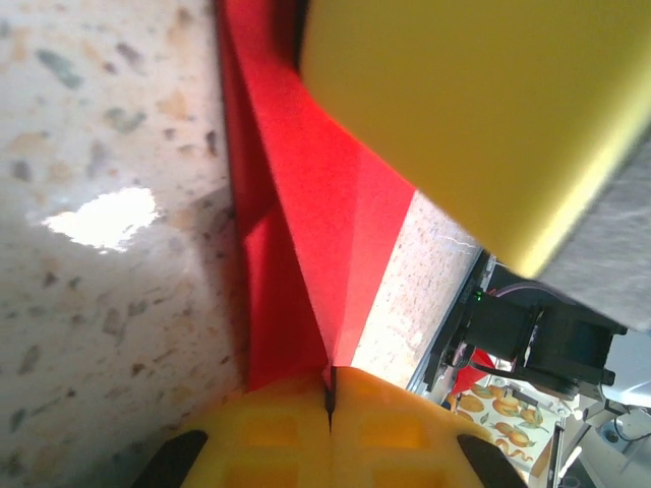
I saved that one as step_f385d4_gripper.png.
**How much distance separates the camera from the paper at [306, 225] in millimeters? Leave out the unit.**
72

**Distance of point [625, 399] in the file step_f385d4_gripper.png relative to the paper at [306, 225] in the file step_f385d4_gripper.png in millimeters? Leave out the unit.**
403

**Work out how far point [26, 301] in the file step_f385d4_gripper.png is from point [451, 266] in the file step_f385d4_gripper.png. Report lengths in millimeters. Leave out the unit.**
286

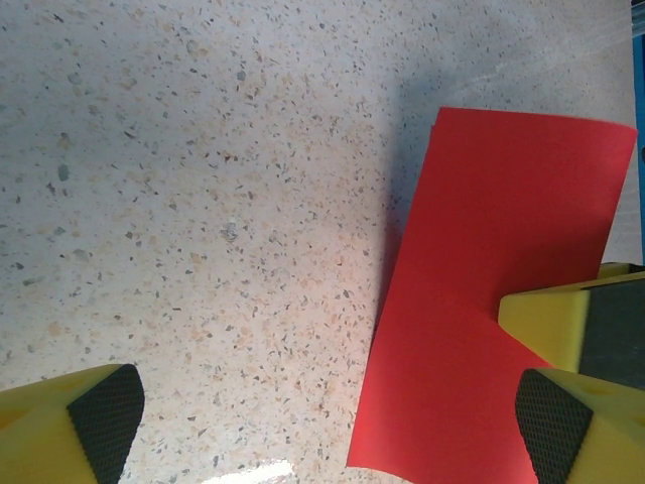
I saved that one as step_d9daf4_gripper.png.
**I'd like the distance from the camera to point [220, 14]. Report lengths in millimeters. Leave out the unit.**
172

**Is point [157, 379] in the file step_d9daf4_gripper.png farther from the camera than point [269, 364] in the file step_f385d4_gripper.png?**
yes

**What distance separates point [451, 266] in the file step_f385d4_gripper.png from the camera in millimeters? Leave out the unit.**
296

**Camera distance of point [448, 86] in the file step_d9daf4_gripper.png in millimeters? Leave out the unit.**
280

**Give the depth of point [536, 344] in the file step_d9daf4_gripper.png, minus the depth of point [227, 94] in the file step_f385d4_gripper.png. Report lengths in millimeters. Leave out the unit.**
112

